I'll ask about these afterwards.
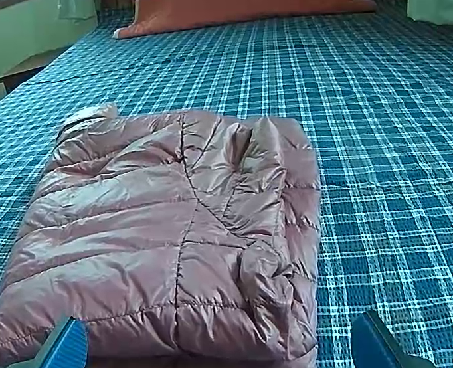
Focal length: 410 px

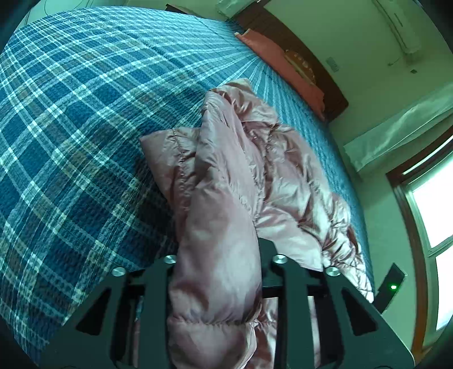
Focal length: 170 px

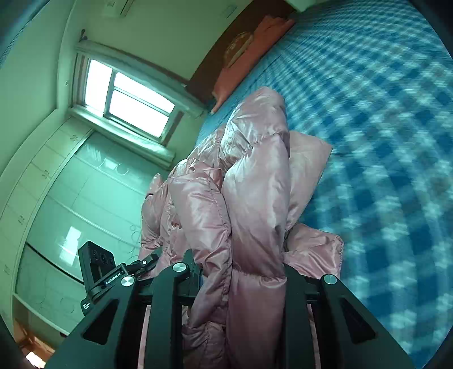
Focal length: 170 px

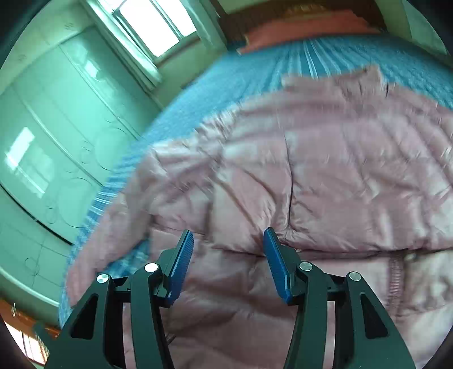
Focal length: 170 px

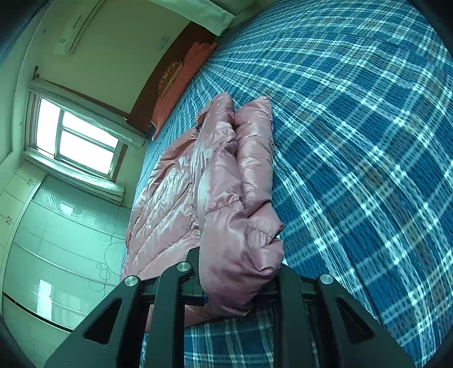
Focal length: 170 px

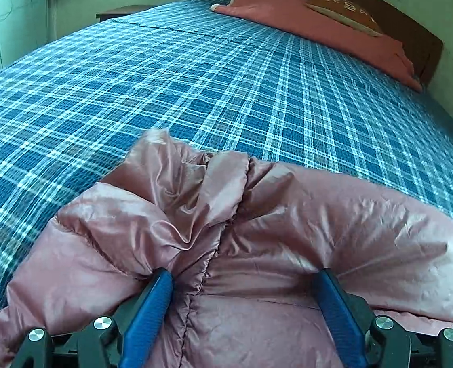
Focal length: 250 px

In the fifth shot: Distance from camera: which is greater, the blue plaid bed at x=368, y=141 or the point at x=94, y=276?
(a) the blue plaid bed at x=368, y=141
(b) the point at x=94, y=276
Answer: b
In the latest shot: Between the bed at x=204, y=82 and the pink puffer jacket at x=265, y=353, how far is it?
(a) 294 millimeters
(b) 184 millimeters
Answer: a
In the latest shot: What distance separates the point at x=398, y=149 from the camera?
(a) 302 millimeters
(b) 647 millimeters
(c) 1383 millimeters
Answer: a
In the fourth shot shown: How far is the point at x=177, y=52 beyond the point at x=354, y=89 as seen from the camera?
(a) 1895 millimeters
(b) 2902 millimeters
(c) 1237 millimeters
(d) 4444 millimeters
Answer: c
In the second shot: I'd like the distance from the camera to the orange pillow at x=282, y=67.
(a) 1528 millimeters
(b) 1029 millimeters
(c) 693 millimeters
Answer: b
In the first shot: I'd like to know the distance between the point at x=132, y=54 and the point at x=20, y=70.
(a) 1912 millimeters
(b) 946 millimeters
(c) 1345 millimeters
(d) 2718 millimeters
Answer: b
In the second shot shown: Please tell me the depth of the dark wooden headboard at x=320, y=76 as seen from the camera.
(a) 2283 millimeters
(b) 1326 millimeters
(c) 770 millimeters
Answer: b
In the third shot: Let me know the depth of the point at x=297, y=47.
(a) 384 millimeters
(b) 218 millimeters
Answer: a
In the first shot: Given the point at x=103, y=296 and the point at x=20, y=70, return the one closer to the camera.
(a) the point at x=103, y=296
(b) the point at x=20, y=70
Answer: a
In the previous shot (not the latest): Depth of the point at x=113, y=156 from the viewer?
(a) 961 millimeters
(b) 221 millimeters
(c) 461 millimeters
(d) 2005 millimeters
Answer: d
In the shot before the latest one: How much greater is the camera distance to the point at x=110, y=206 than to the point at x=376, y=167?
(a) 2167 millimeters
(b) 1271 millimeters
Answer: a
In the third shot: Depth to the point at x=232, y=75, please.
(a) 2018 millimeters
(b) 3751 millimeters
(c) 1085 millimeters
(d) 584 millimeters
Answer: c
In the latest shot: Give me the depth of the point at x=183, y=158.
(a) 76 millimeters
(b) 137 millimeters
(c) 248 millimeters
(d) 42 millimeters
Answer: b
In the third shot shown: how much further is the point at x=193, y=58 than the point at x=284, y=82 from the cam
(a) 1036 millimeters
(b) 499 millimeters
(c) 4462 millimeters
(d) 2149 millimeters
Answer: a
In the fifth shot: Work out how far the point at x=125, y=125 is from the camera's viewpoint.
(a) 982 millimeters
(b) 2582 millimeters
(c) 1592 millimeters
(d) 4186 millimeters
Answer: c
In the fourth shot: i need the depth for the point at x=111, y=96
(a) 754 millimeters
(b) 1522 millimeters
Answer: b
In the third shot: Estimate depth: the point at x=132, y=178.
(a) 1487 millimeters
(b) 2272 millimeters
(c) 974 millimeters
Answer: b
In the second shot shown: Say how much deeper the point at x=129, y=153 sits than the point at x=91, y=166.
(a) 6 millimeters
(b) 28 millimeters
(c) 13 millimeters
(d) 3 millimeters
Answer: b
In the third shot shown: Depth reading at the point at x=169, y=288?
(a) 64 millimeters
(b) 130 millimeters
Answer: a
